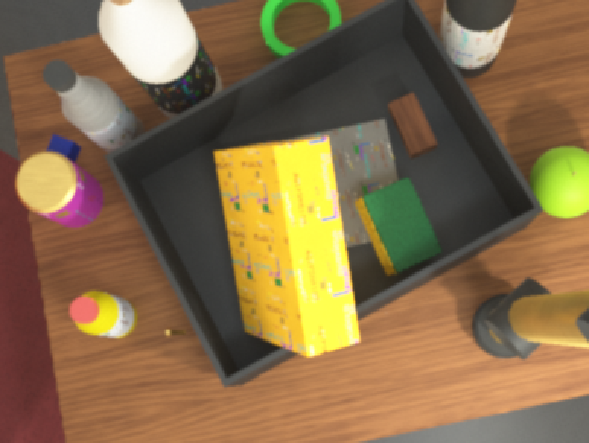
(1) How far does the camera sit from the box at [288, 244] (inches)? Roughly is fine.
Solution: Looks like 34 in.
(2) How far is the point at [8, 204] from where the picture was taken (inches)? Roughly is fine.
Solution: Around 60 in.
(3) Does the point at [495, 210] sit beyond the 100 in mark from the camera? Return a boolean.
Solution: false
